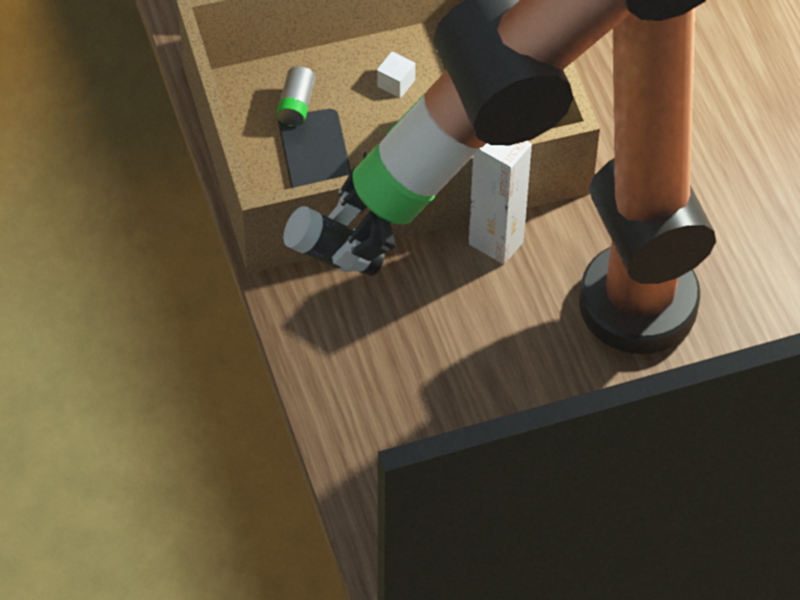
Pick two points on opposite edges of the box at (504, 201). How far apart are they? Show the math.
True size ≈ 5.9 cm
Edges: (471, 200), (526, 203)
Apparent size = √((526 - 471)² + (203 - 200)²) = 55 px
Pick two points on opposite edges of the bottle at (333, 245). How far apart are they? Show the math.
True size ≈ 4.2 cm
Edges: (325, 263), (343, 224)
Apparent size = √((343 - 325)² + (263 - 224)²) = 43 px
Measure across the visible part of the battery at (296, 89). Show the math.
True size ≈ 6.9 cm
Edges: (288, 124), (303, 67)
Apparent size = √((303 - 288)² + (124 - 67)²) = 59 px
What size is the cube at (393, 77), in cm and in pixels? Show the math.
True size ≈ 4.2 cm
Edges: (387, 91), (404, 58)
Apparent size = √((404 - 387)² + (91 - 58)²) = 37 px
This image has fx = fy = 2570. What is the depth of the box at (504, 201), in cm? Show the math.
Depth = focal length · true size / apparent size = 2570 · 5.9 / 55 = 275.7 cm
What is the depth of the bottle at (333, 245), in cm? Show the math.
Depth = focal length · true size / apparent size = 2570 · 4.2 / 43 = 251.0 cm
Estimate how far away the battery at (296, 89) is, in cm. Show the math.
Depth = focal length · true size / apparent size = 2570 · 6.9 / 59 = 300.6 cm
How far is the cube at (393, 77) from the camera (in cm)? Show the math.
Depth = focal length · true size / apparent size = 2570 · 4.2 / 37 = 291.7 cm
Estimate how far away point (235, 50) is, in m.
2.966
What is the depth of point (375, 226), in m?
2.442
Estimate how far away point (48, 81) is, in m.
4.030
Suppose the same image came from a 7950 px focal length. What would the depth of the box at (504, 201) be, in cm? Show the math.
Depth = focal length · true size / apparent size = 7950 · 5.9 / 55 = 852.8 cm
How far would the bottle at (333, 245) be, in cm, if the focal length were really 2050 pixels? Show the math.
Depth = focal length · true size / apparent size = 2050 · 4.2 / 43 = 200.2 cm
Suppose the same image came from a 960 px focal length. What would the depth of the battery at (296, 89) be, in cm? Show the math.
Depth = focal length · true size / apparent size = 960 · 6.9 / 59 = 112.3 cm
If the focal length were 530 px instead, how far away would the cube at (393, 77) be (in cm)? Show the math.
Depth = focal length · true size / apparent size = 530 · 4.2 / 37 = 60.2 cm
